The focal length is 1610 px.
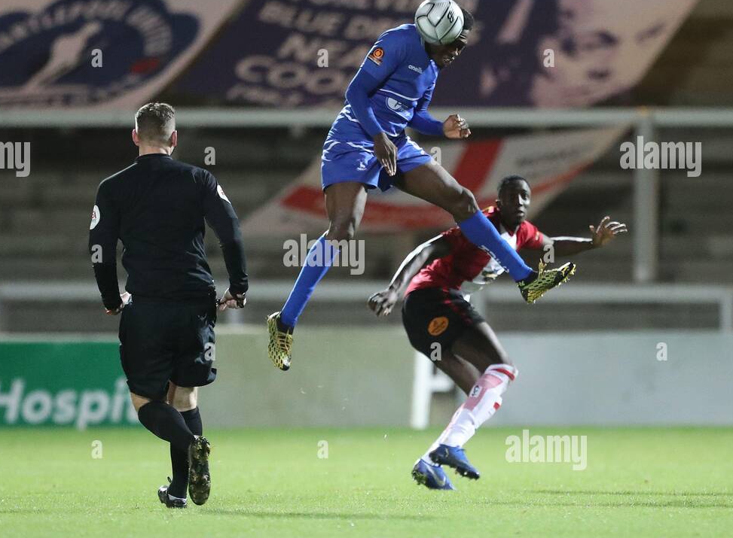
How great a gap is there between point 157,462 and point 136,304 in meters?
3.98

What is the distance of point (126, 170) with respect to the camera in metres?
8.20

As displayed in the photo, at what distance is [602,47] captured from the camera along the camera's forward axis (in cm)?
1885

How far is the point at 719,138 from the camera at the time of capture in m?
22.2

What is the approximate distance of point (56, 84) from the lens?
18784 millimetres

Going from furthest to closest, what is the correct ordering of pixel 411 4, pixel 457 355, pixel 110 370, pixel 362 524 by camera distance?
pixel 411 4, pixel 110 370, pixel 457 355, pixel 362 524

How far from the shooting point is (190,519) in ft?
25.6

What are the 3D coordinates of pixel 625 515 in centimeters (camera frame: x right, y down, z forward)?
(129, 123, 805)

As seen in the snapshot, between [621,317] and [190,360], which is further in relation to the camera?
[621,317]

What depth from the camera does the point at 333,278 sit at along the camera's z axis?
68.8 feet

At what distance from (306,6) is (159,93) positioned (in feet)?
6.68

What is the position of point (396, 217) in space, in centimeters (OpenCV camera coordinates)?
(36, -61, 1904)

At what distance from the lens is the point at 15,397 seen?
1563 centimetres

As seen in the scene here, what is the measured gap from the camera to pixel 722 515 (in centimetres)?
809

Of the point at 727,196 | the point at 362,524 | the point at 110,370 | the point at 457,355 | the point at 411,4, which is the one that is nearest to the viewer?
the point at 362,524

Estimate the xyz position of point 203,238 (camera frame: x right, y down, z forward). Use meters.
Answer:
(-0.85, -0.16, 8.32)

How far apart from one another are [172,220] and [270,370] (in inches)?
311

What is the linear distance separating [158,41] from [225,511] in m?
11.3

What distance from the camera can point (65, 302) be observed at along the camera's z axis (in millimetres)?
21101

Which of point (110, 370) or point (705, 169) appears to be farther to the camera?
point (705, 169)

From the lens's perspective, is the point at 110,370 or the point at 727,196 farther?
the point at 727,196

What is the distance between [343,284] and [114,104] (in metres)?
3.44

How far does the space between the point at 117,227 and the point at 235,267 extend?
0.63 metres
